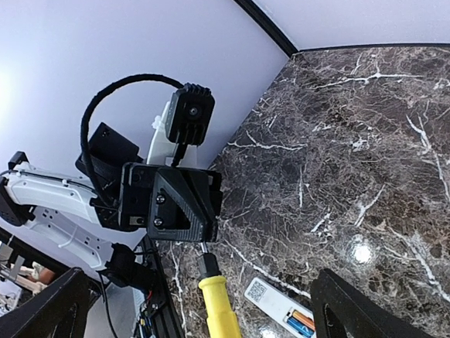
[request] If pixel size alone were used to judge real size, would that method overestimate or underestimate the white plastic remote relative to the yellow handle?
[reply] underestimate
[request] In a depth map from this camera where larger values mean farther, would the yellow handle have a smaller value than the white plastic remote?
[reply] yes
